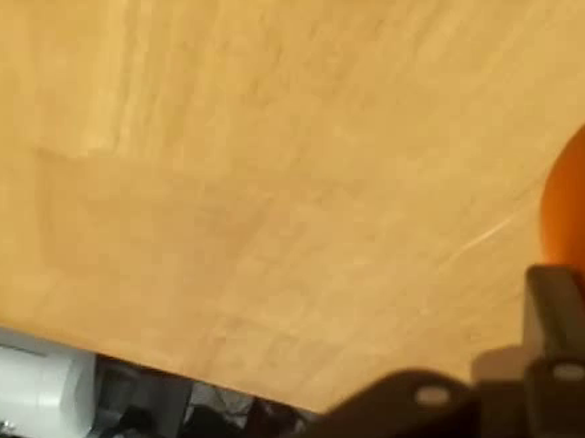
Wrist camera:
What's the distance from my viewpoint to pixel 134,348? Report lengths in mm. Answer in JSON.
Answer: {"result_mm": 637}
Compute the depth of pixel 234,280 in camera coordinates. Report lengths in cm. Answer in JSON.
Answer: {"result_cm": 49.4}
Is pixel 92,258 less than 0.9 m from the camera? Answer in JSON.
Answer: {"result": true}
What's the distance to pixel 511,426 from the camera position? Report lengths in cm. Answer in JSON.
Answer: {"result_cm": 12.1}
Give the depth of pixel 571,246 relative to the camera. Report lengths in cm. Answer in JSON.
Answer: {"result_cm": 16.1}
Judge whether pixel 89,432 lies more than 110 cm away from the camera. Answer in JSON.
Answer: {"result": true}
